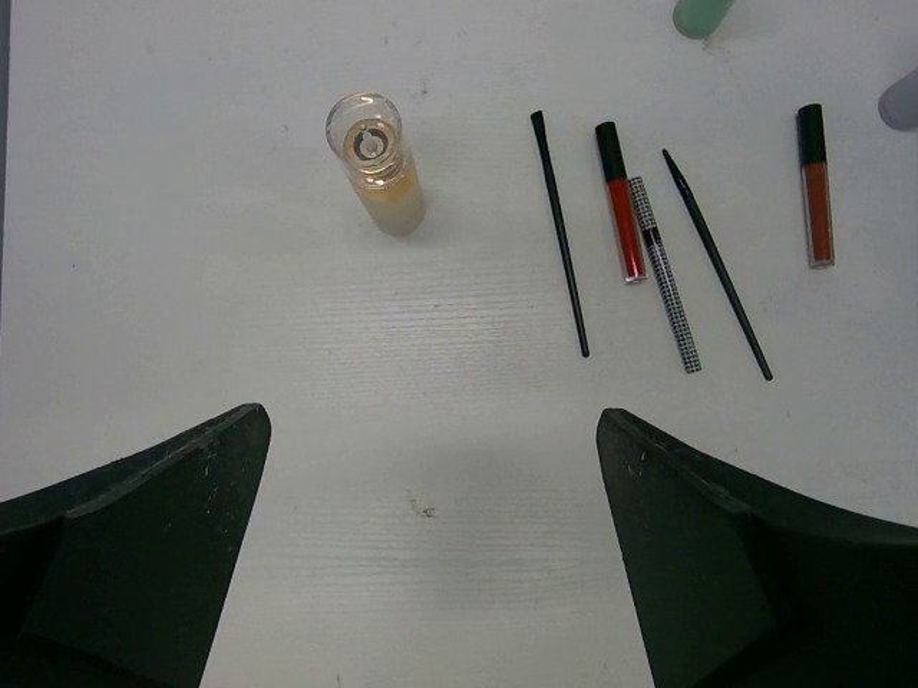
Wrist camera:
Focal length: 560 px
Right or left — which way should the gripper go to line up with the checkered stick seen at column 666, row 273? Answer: right
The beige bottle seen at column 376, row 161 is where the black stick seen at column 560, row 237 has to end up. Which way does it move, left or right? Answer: left
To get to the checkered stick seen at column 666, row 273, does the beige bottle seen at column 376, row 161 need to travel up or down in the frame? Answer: down
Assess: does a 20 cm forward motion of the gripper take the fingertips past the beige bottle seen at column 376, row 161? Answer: yes
